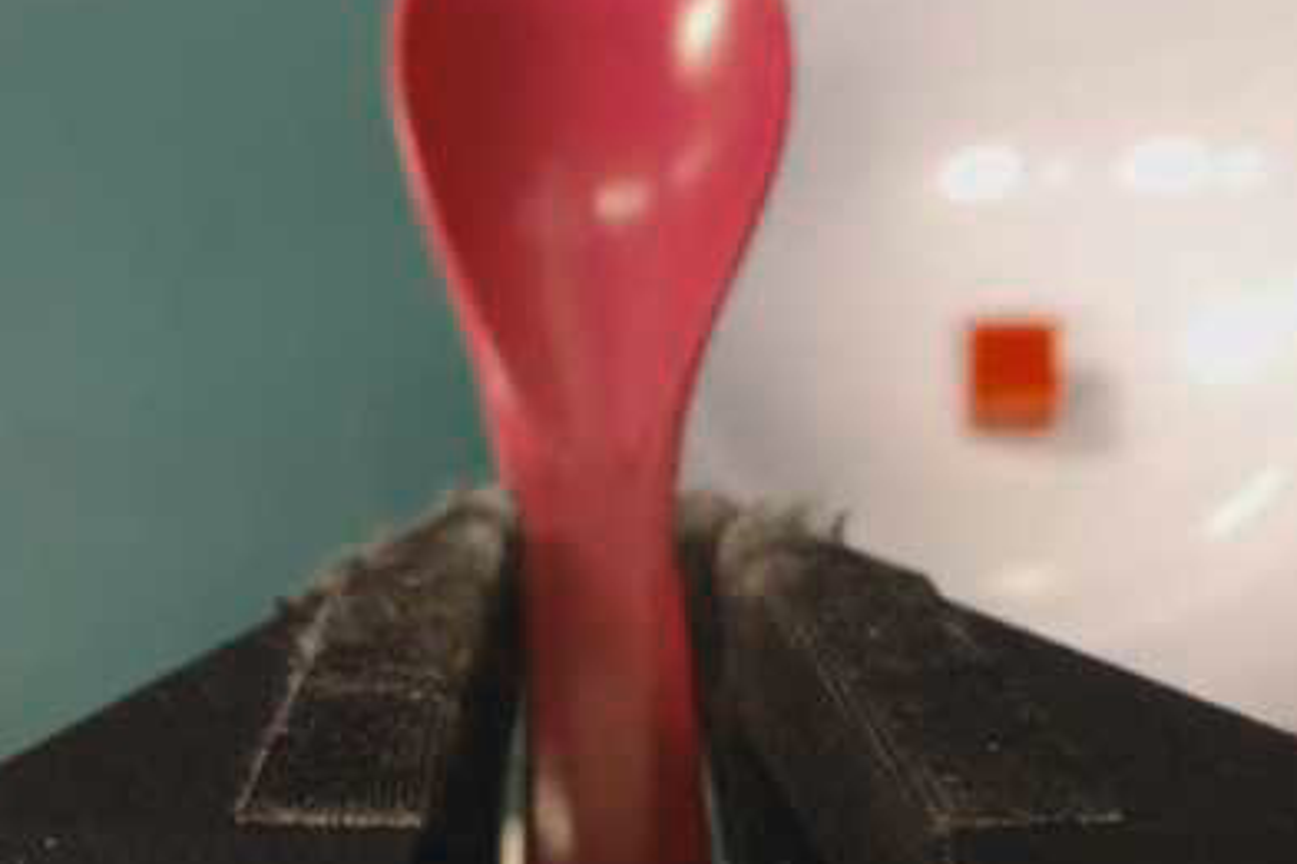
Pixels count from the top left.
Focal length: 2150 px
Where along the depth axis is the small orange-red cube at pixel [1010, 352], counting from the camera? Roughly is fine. 13in
